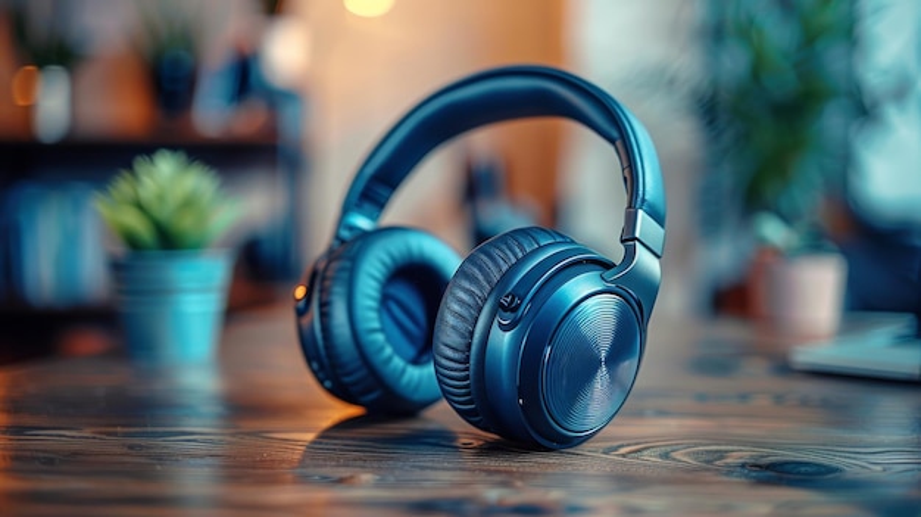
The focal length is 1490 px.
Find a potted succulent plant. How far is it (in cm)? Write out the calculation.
Position in the image: (169, 255)
Opposite edges: (162, 150), (175, 360)
Apparent size = sqrt((175 - 162)^2 + (360 - 150)^2) = 210 px
Actual size: about 13.5 cm
Depth = focal length * actual size / apparent size = 1490 * 13.5 / 210 = 95.8 cm
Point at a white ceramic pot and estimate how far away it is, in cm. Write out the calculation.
Position in the image: (805, 295)
Opposite edges: (780, 335), (830, 254)
Apparent size = sqrt((830 - 780)^2 + (335 - 254)^2) = 95 px
Actual size: about 8.1 cm
Depth = focal length * actual size / apparent size = 1490 * 8.1 / 95 = 127.0 cm
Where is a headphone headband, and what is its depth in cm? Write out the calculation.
Position in the image: (500, 108)
Opposite edges: (368, 155), (651, 140)
Apparent size = sqrt((651 - 368)^2 + (155 - 140)^2) = 283 px
Actual size: about 14.4 cm
Depth = focal length * actual size / apparent size = 1490 * 14.4 / 283 = 75.8 cm
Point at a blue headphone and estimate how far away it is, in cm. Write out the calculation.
Position in the image: (495, 299)
Opposite edges: (339, 396), (653, 152)
Apparent size = sqrt((653 - 339)^2 + (396 - 152)^2) = 398 px
Actual size: about 18.9 cm
Depth = focal length * actual size / apparent size = 1490 * 18.9 / 398 = 70.8 cm
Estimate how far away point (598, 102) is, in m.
0.725
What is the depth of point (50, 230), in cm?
171.5
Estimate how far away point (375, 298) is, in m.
0.759
